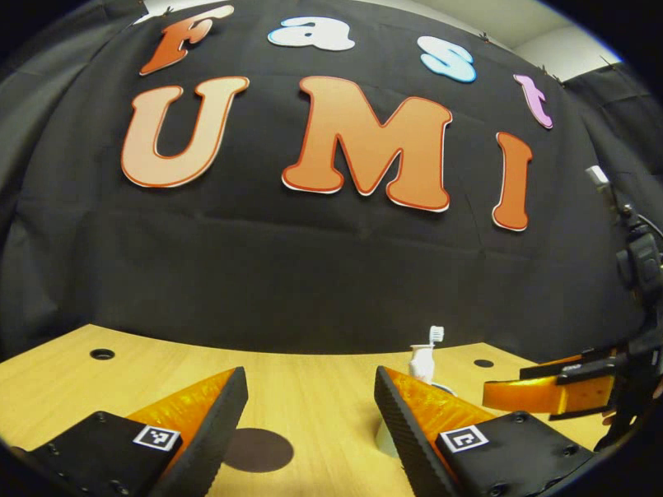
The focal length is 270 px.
Q: Say which is more distant from the camera: pixel column 177, row 251 or the toothpaste @ column 422, row 360. Format: JSON
A: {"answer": "pixel column 177, row 251"}
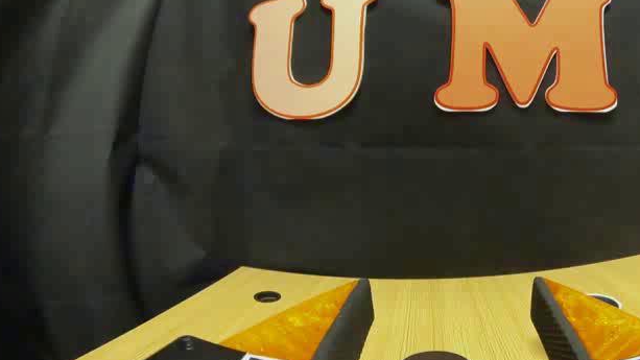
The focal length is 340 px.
Q: Say which is more distant from the camera: pixel column 289, row 322 or pixel column 517, row 56. Format: JSON
A: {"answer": "pixel column 517, row 56"}
